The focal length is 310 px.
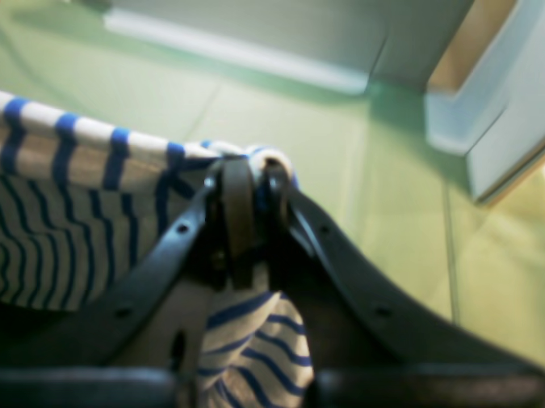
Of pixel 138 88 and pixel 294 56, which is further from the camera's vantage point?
pixel 294 56

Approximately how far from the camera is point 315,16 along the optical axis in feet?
1.835

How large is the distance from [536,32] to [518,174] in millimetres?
195

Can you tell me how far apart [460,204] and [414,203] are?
0.068 m

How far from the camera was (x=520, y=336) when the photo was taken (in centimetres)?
35.3

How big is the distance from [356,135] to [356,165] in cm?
6.7

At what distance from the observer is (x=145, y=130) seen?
45.9cm

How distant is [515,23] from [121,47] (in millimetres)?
654

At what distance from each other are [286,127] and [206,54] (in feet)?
0.801

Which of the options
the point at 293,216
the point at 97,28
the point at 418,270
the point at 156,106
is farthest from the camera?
the point at 97,28

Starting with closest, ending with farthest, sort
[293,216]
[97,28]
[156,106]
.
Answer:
1. [293,216]
2. [156,106]
3. [97,28]

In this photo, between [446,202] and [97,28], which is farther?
[97,28]

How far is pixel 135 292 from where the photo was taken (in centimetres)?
6.2

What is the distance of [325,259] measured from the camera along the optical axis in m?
0.072

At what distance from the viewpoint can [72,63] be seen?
0.528 m

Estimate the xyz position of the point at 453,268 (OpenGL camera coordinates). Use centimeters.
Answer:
(22.3, -8.0, -39.6)

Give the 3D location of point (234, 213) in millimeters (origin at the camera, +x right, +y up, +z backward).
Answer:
(-12, -3, -94)

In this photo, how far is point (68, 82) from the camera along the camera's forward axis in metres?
0.496

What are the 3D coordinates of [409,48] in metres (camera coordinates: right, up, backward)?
(0.243, 0.279, -0.568)

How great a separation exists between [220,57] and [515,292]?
1.960 feet

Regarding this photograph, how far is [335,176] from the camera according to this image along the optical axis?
46.5cm

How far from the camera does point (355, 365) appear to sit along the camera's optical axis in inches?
2.42
